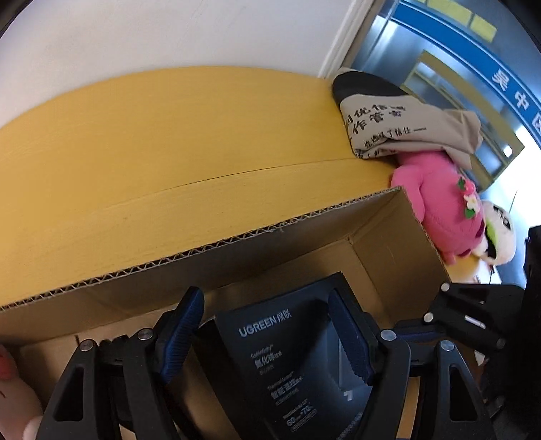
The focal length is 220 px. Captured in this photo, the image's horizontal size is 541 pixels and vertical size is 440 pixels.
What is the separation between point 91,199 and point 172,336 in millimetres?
181

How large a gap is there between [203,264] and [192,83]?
1.293 ft

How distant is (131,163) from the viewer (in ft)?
0.668

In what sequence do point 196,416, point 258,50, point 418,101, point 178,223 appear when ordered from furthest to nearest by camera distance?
1. point 258,50
2. point 418,101
3. point 178,223
4. point 196,416

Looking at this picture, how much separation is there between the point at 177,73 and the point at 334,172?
0.388m

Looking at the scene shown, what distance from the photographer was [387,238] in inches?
6.95

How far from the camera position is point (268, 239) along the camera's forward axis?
0.113 meters

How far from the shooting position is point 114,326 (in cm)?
11.2

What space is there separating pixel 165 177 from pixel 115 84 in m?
0.323

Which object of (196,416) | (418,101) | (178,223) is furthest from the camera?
(418,101)

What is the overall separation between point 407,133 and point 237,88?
321mm

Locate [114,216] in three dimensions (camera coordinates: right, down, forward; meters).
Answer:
(-0.143, -0.006, 0.166)

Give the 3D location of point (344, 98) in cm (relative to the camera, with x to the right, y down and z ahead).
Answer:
(17.3, -28.3, 43.5)

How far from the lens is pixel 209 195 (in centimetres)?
21.0

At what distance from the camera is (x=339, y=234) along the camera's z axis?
18.8 cm

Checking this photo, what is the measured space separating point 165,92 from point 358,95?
0.395 metres

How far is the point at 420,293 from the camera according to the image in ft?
0.496

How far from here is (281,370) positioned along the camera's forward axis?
87 mm

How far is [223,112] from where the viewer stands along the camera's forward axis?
305 mm

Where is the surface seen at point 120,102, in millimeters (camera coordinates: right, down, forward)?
(-247, -201, 266)

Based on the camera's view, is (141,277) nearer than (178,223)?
Yes

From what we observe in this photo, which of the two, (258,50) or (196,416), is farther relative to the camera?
(258,50)

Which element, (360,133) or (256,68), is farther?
(256,68)
